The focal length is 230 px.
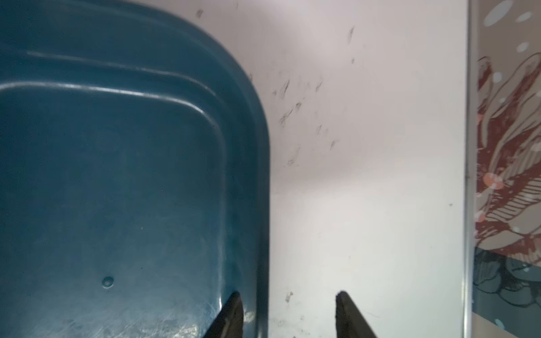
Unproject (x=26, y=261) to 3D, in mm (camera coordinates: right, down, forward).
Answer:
(-127, 45, 126)

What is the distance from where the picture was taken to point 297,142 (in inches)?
6.73

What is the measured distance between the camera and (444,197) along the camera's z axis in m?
0.215

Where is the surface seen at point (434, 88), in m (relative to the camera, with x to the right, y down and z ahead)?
(0.156, -0.071, 0.208)

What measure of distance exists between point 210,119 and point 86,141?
0.066m

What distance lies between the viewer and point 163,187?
142 millimetres

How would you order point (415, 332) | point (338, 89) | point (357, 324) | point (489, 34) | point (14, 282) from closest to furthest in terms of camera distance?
1. point (357, 324)
2. point (14, 282)
3. point (338, 89)
4. point (415, 332)
5. point (489, 34)

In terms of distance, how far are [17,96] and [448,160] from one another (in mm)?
316

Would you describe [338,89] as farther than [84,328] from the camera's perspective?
Yes

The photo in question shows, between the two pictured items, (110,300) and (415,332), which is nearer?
(110,300)

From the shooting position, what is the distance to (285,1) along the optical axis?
16.7 cm

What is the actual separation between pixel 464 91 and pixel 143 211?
0.980 ft

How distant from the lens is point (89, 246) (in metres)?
0.133

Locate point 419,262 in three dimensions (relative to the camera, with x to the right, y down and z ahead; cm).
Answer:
(14.4, 8.4, 20.7)

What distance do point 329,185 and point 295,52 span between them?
0.097 meters

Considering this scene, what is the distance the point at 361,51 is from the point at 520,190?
10.12 inches

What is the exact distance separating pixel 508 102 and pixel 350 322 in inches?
13.63

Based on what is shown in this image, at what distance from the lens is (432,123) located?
0.683 ft

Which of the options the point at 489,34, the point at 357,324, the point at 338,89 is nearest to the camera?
the point at 357,324

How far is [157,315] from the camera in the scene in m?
0.142

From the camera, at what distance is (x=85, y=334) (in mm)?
133

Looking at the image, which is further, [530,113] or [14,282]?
[530,113]

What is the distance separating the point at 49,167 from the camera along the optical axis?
0.413 ft
